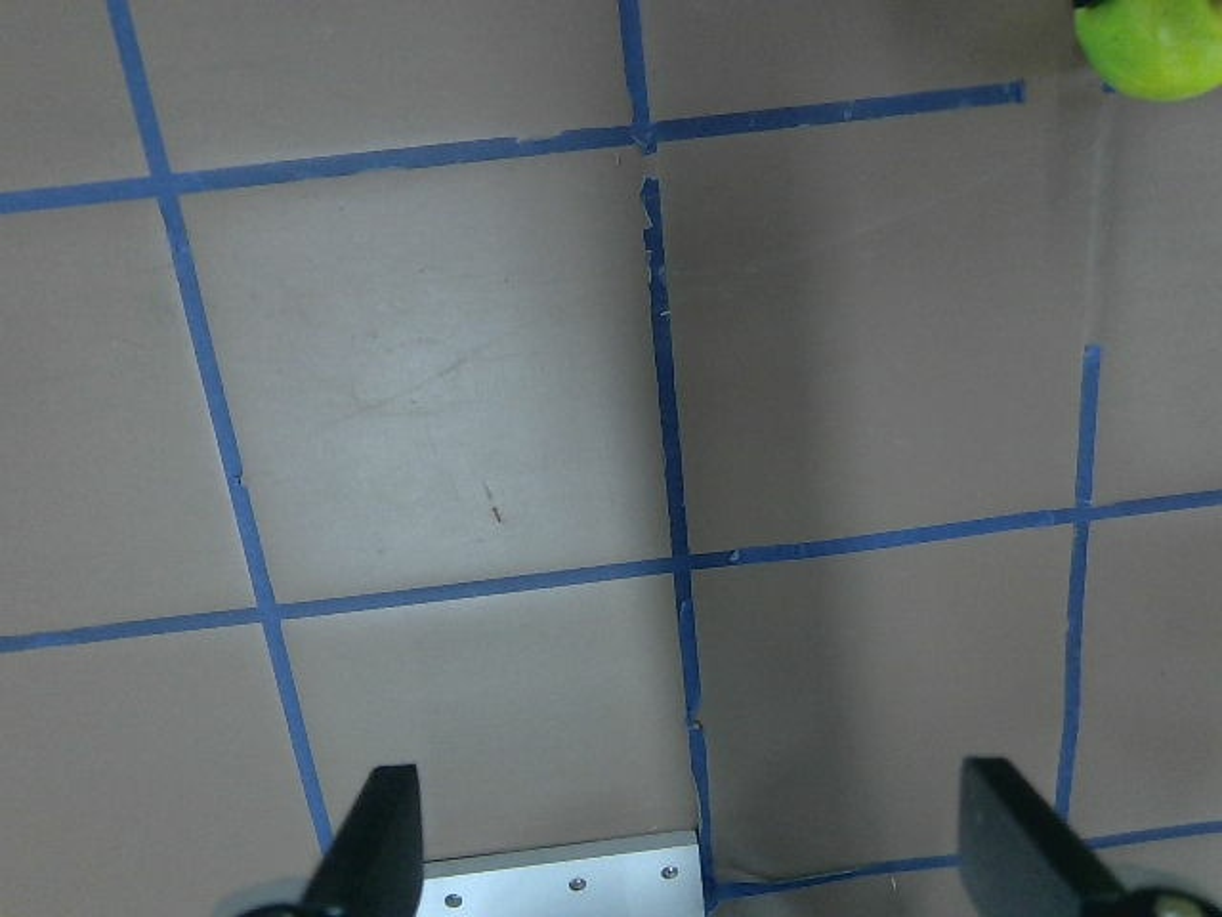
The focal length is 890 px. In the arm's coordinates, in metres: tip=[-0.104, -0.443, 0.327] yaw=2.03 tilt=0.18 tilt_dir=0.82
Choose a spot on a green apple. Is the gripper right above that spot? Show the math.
Green apple: at (1156, 48)
Spot straight below the gripper: (603, 399)
Error right in the image ≈ 0.242 m
Error up in the image ≈ 0.162 m
Image right, in the arm's axes = (cos(yaw), sin(yaw)) = (cos(2.03), sin(2.03)) = (-0.443, 0.896)
Image up, in the arm's axes = (-sin(yaw), cos(yaw)) = (-0.896, -0.443)
Move = error right * image right + error up * image up = 0.242 * (-0.443, 0.896) + 0.162 * (-0.896, -0.443) = (-0.252, 0.145) m
Goal = tip + move = (-0.104, -0.443) + (-0.252, 0.145) = (-0.356, -0.298) m
Length of the move = sqrt((-0.252)^2 + 0.145^2) = 0.291 m
Lined up (within 0.02 m)? 0.291 >= 0.02, so no
